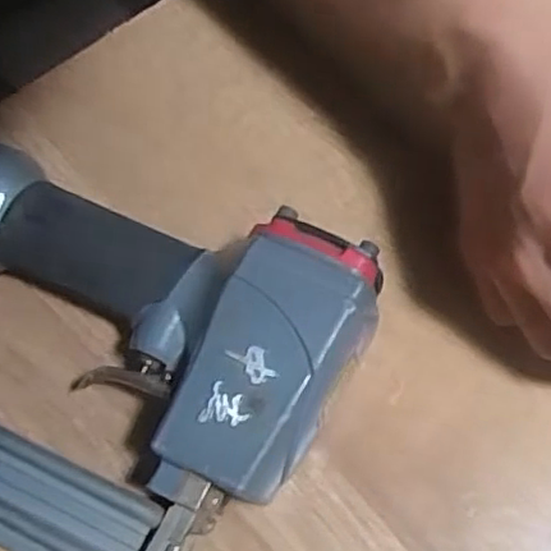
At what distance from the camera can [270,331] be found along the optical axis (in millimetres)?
266

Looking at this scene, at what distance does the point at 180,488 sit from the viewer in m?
0.262

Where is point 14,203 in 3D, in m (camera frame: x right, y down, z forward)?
(-0.104, -0.027, 0.315)

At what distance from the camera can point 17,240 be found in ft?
1.016

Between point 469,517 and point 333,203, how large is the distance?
15.6 cm

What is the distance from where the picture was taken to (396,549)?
0.287 metres

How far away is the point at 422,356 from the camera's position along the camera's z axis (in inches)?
12.68

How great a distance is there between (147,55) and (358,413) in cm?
21.7

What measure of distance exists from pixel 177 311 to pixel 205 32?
172 mm

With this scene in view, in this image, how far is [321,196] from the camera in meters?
0.352

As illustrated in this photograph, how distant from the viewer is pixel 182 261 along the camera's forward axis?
0.300m

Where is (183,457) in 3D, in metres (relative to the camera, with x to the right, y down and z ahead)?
(-0.031, 0.065, 0.257)

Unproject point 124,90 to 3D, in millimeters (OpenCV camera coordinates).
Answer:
(-73, -91, 391)

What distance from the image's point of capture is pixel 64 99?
38.8cm

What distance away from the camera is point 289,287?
0.897 feet

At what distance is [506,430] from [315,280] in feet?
0.365
